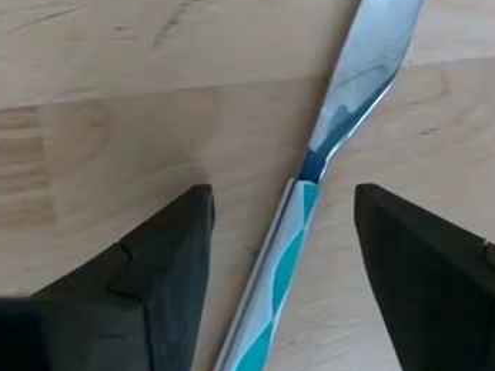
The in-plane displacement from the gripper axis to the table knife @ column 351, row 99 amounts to 2 cm to the right and 2 cm up.
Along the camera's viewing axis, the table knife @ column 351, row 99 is 11 cm out.
